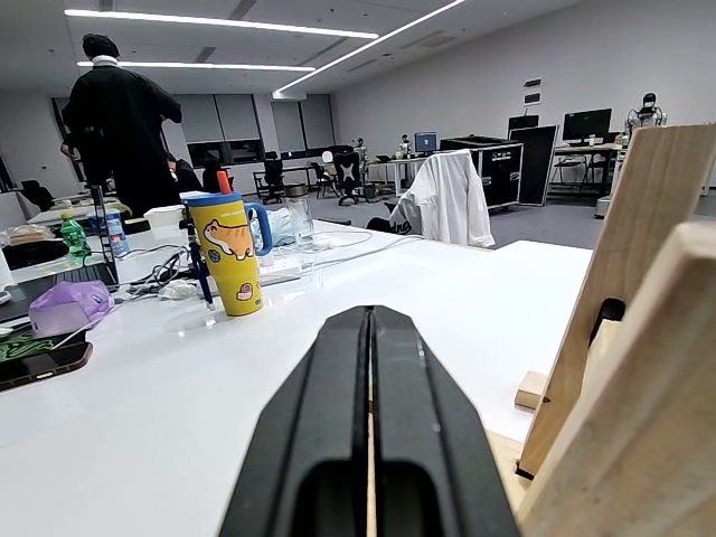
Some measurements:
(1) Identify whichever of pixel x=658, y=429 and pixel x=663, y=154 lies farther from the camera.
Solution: pixel x=663, y=154
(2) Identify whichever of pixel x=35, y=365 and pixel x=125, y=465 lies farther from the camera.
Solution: pixel x=35, y=365
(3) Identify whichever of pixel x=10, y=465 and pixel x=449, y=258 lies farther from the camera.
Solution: pixel x=449, y=258
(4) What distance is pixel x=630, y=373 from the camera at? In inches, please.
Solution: 2.7 in
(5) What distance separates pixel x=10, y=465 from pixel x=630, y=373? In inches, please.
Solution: 19.9 in
